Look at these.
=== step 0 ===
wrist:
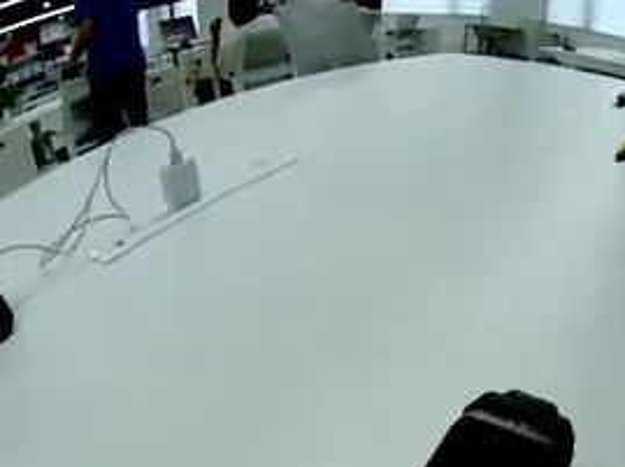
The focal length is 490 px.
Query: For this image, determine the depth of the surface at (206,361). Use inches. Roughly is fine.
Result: 13
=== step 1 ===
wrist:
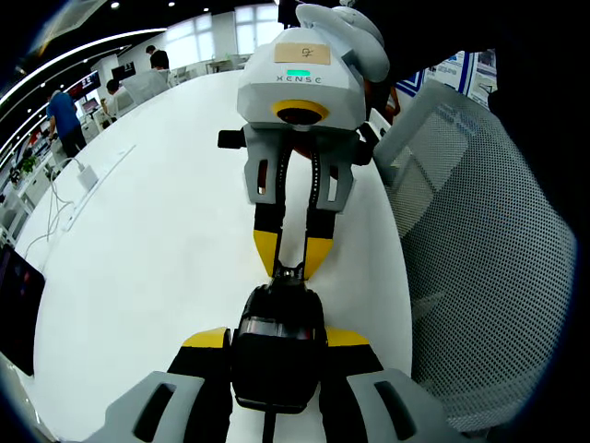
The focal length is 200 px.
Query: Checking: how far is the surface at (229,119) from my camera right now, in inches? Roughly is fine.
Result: 16
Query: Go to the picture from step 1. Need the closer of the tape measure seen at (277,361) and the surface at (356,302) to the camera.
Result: tape measure seen at (277,361)
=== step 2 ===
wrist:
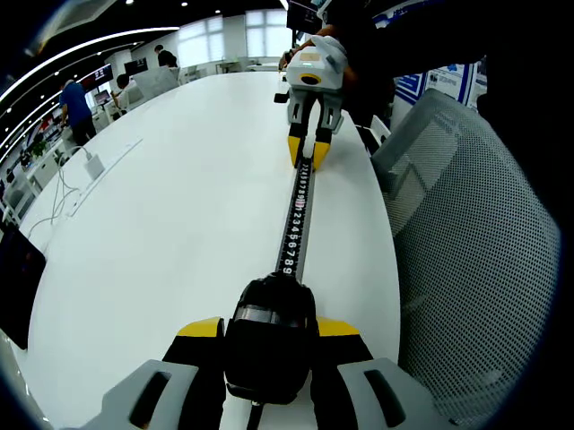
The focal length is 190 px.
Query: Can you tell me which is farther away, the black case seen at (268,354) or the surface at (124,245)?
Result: surface at (124,245)
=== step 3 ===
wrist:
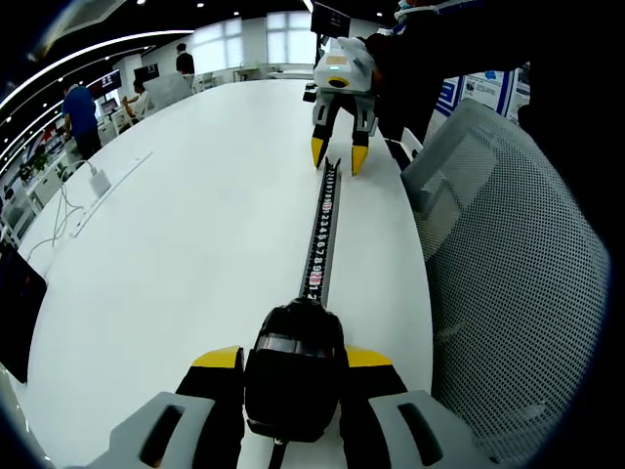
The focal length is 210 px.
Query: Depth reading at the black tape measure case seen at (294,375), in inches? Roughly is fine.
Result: 3
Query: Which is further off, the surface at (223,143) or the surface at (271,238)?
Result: surface at (223,143)
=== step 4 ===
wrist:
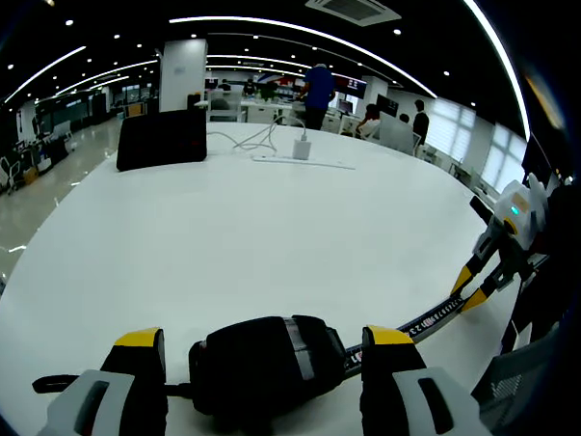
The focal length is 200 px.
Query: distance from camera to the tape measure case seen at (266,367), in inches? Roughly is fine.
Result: 2
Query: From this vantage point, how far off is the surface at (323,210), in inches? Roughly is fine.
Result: 13
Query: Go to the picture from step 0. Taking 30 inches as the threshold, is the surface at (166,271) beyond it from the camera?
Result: nope
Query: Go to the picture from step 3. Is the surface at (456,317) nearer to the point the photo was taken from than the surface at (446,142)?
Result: yep
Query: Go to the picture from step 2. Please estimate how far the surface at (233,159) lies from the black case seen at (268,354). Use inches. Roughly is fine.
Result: 12
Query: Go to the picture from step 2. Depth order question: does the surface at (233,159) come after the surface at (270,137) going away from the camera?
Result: nope
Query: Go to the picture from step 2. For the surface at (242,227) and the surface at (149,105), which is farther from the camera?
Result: surface at (149,105)
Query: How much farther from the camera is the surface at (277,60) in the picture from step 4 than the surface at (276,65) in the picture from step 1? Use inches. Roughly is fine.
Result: 183
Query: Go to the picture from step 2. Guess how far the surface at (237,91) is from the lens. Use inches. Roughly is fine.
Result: 26
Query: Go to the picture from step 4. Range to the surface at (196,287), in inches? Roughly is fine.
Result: 7
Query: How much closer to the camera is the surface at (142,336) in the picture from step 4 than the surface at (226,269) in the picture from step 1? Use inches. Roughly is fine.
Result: 5
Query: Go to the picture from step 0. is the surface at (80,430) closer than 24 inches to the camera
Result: yep
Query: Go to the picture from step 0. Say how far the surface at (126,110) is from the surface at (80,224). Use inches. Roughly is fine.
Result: 108
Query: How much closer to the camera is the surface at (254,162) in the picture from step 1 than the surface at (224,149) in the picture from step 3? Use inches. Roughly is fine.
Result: 9
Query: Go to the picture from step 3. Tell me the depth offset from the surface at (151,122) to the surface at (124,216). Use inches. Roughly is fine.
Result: -16
